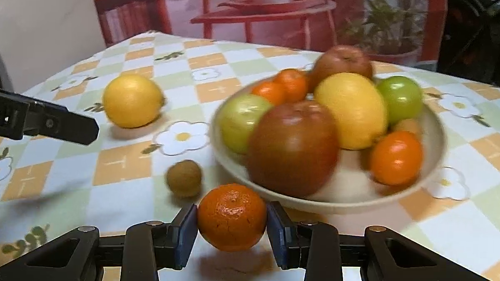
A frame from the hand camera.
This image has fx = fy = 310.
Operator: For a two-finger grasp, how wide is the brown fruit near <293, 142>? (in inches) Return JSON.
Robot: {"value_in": 2.2}
